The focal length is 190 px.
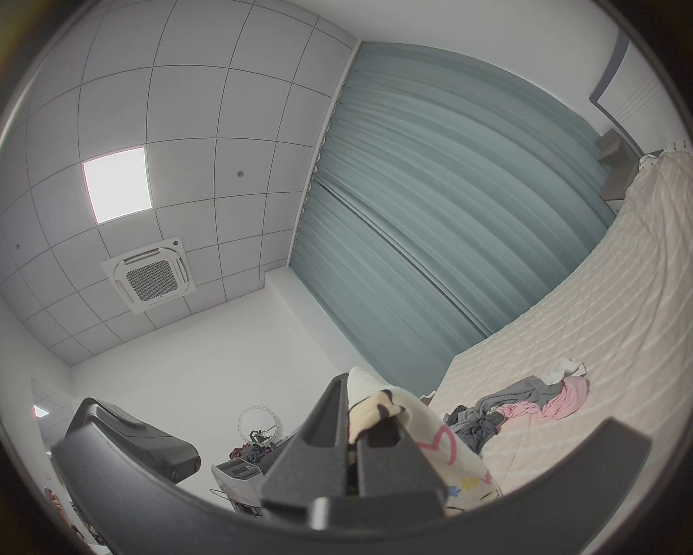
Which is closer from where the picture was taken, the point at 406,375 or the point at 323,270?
the point at 406,375

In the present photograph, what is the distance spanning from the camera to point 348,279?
230.8cm

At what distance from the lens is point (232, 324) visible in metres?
2.530

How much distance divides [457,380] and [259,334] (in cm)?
258.0

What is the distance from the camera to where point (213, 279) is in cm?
226.2

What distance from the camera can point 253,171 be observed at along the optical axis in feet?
5.511

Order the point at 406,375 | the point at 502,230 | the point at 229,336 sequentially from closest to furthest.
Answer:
the point at 502,230 < the point at 406,375 < the point at 229,336

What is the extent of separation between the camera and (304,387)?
2306 millimetres

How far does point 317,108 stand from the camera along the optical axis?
1.568 meters

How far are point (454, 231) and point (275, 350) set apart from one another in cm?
264.6

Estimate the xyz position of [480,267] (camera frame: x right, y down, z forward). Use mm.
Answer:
(1026, -77, 1229)

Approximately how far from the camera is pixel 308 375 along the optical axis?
2445 millimetres

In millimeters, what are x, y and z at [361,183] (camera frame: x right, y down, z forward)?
(160, -938, 1749)

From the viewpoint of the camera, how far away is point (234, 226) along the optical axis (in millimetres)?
1976

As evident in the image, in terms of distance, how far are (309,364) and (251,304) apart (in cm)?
135.0

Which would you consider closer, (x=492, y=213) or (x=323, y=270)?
(x=492, y=213)

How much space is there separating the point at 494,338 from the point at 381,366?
164.5 centimetres

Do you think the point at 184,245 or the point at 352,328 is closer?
the point at 184,245

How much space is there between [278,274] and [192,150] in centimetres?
221.3

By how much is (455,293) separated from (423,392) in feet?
4.679

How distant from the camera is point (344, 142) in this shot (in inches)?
67.59

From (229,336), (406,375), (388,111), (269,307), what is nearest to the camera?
(388,111)

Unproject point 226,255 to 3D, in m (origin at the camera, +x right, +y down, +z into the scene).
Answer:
(-1.557, -0.287, 2.175)
